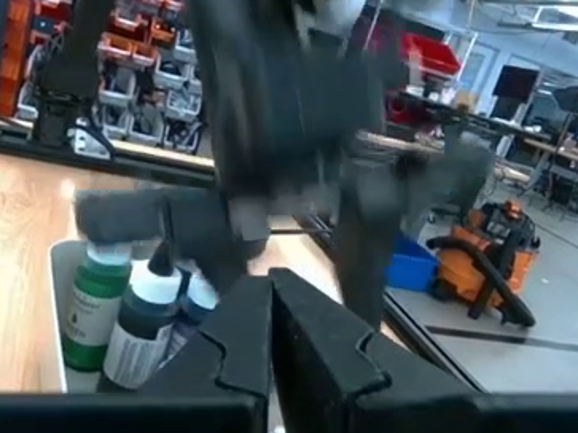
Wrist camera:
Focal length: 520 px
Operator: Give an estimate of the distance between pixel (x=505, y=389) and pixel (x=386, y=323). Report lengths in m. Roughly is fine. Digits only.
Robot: 1.9
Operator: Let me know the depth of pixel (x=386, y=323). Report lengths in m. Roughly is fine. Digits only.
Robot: 0.6
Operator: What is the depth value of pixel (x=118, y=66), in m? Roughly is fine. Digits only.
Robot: 2.0
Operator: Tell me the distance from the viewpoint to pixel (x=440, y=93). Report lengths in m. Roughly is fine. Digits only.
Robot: 4.4
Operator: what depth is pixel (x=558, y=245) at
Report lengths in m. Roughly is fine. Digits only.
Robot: 4.7
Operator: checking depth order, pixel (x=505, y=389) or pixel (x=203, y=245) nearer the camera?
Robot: pixel (x=203, y=245)
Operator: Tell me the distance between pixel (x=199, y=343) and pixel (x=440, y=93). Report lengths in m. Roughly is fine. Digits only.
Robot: 4.6
